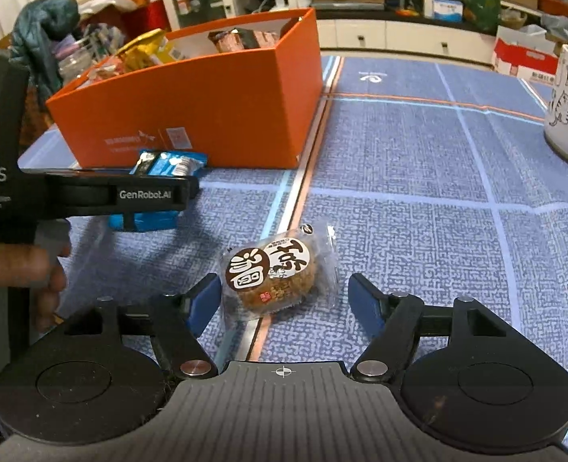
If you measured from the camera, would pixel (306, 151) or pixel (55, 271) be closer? pixel (55, 271)
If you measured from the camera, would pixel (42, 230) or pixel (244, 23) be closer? pixel (42, 230)
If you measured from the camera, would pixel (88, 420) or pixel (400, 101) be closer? pixel (88, 420)
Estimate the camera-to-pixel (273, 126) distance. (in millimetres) 209 mm
